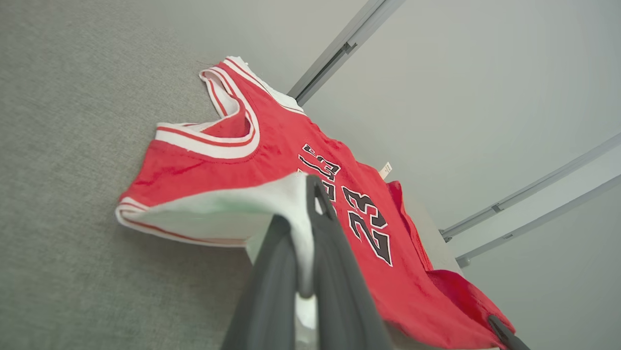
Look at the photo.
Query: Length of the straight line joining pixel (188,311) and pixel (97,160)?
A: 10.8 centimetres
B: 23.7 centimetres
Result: A
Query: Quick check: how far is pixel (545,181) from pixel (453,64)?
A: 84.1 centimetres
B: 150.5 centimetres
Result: A
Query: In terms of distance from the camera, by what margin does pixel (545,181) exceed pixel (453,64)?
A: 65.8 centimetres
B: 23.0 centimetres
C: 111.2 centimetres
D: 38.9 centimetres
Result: D
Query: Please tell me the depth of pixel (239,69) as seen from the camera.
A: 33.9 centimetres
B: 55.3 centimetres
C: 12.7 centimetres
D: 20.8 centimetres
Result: A
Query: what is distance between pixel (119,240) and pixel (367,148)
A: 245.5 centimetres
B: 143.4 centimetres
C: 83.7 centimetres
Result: C
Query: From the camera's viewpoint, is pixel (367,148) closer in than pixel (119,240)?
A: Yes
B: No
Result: B
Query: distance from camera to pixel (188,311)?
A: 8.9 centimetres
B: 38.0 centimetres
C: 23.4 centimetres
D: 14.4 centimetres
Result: D
